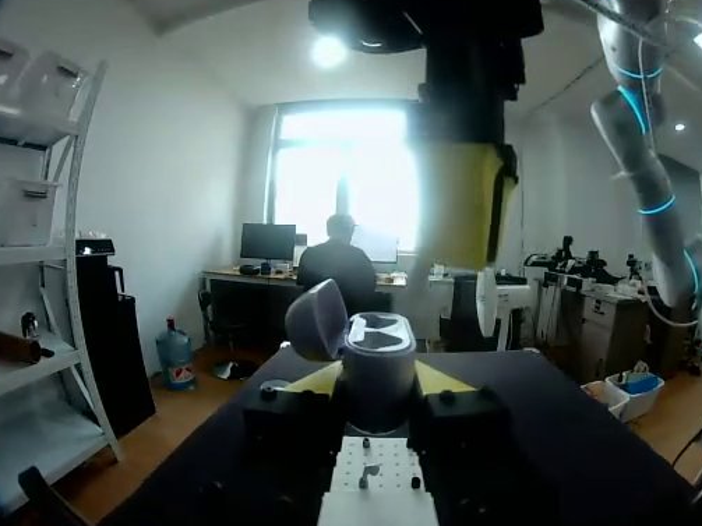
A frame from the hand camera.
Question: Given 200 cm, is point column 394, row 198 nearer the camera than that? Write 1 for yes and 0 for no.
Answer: 0

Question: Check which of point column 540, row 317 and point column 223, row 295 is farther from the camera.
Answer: point column 223, row 295

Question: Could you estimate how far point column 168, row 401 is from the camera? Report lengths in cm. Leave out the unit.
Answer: 145

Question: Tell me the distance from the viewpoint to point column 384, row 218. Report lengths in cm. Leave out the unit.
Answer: 291

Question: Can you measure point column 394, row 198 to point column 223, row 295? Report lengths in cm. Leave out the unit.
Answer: 196

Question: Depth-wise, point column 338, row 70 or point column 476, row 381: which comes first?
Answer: point column 476, row 381

